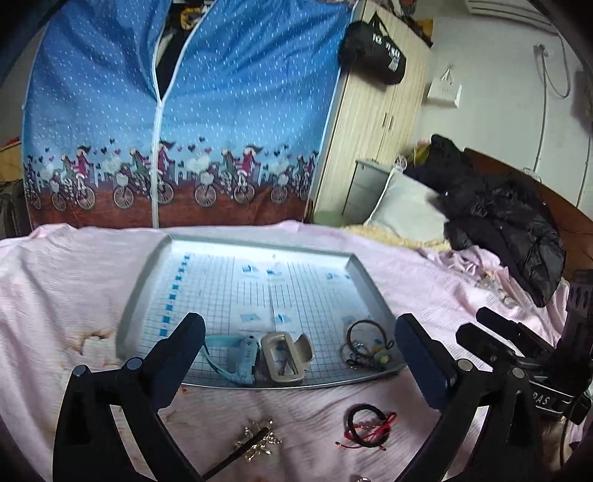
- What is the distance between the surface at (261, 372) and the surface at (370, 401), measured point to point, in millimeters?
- Estimated: 131 mm.
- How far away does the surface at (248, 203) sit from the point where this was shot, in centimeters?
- Roughly 99.8 cm from the viewpoint.
